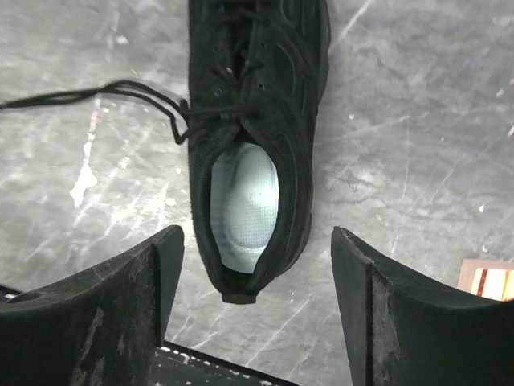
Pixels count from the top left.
Query: If a push sent the orange booklet sliding away from the shoe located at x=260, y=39, which direction would it head from the camera's viewpoint, right or left?
Result: right
Query: A vertical partition drawn in the image halfway between the shoe and the orange booklet splits the picture in two. Which part holds the orange booklet: left or right?
Result: right
Query: Cutting away the image from the top down, is the shoe gone before the pale insole?
Result: yes
